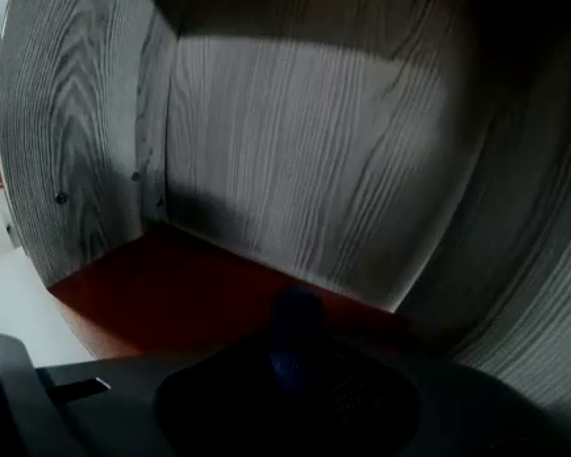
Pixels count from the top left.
the point at column 324, row 266 distance from viewpoint (centimetres): 16.1
the point at column 112, row 293 distance from viewpoint (centimetres): 11.0
the red-brown compartment floor at column 179, row 286 distance from viewpoint (centimetres): 13.5
the point at column 124, row 112 distance from viewpoint (centimetres): 11.3
